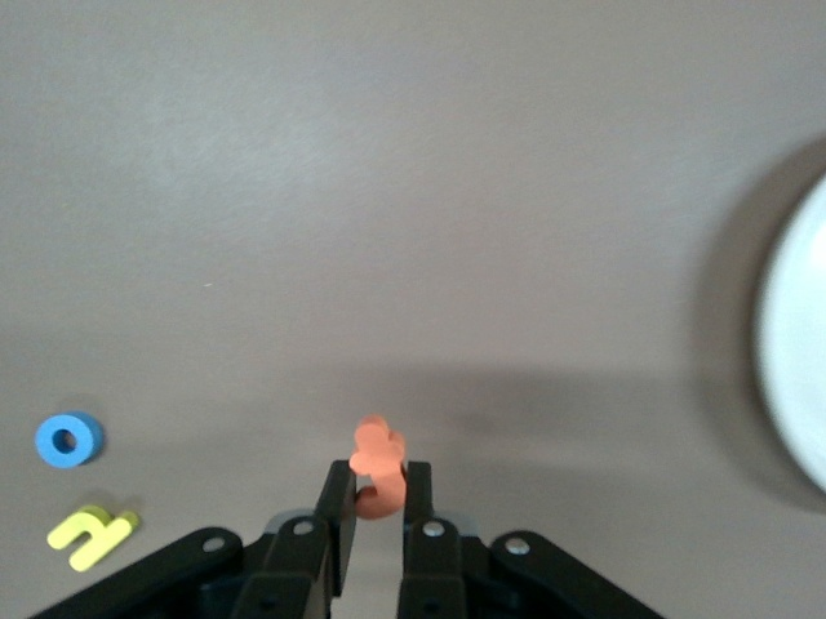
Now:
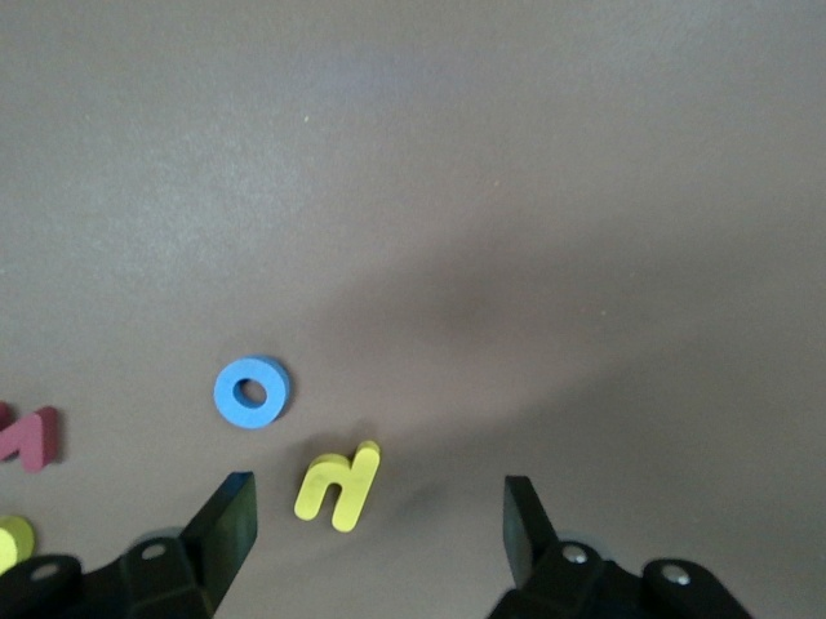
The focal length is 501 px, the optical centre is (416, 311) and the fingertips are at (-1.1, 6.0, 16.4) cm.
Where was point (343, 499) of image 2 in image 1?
[88, 546]
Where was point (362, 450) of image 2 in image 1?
[120, 518]
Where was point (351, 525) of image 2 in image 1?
[83, 568]
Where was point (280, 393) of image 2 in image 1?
[87, 448]
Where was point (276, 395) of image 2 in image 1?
[83, 448]
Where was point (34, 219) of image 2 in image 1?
out of view
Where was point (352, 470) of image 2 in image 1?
[106, 529]
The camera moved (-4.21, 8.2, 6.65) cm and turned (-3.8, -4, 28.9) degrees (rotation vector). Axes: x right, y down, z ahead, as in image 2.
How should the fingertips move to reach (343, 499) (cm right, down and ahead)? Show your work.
Match in image 1: (88, 546)
Lens distortion: small
Without the rotation = (88, 546) rotated by (3.8, 4, -28.9) degrees = (279, 612)
Parallax in y = 612 − 499 = 113 px
Pixels from centre = 612 − 311 = 301 px
Depth = (focal length × move down − pixels from centre × move ahead) ÷ parallax = (501 × 8.2 − 301 × 6.65) ÷ 113 = (4108.2 − 2001.65) ÷ 113 = 2106.55 ÷ 113 = 18.6 cm
Right of the camera = (x − centre x) × depth ÷ focal length = (343 − 416) × 18.6 ÷ 501 = -2.7 cm
Down from the camera = (y − centre y) × depth ÷ focal length = (499 − 311) × 18.6 ÷ 501 = 7.0 cm
From the fingertips = (right, down, depth) − fingertips = (-2.7, 7.0, 18.6) − (-1.1, 6.0, 16.4) = (-1.6, 1.0, 2.2) cm
Between the fingers? no
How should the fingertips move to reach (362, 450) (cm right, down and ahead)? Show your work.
Match in image 1: (120, 518)
Lens distortion: small
Without the rotation = (120, 518) rotated by (3.8, 4, -28.9) degrees = (291, 577)
Parallax in y = 577 − 450 = 127 px
Pixels from centre = 577 − 311 = 266 px
Depth = (focal length × move down − pixels from centre × move ahead) ÷ parallax = (501 × 8.2 − 266 × 6.65) ÷ 127 = (4108.2 − 1768.9) ÷ 127 = 2339.3 ÷ 127 = 18.4 cm
Right of the camera = (x − centre x) × depth ÷ focal length = (362 − 416) × 18.4 ÷ 501 = -2.0 cm
Down from the camera = (y − centre y) × depth ÷ focal length = (450 − 311) × 18.4 ÷ 501 = 5.1 cm
From the fingertips = (right, down, depth) − fingertips = (-2.0, 5.1, 18.4) − (-1.1, 6.0, 16.4) = (-0.9, -0.9, 2.0) cm
Between the fingers? no
